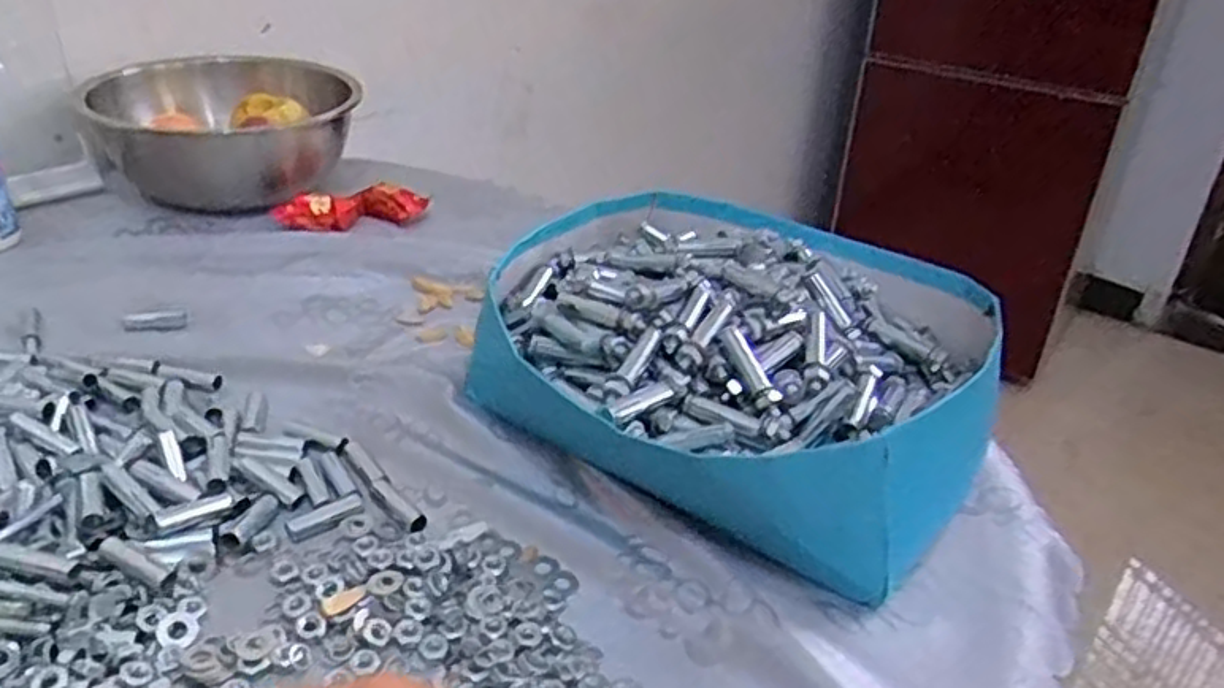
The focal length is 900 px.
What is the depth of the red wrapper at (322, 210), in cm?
77.8
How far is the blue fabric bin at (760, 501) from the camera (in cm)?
55.0
